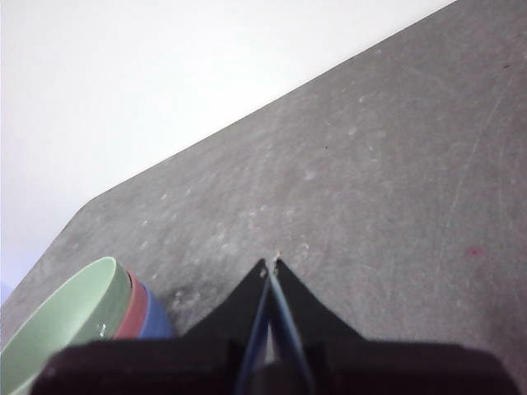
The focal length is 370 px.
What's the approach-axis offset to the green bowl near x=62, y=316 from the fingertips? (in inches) 8.2 in
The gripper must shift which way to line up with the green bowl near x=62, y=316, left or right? Left
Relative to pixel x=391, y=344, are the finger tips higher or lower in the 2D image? Higher
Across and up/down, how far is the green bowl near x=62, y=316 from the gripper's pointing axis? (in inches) Left: 8.7 in, down: 7.5 in
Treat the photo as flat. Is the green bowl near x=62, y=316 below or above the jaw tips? Below
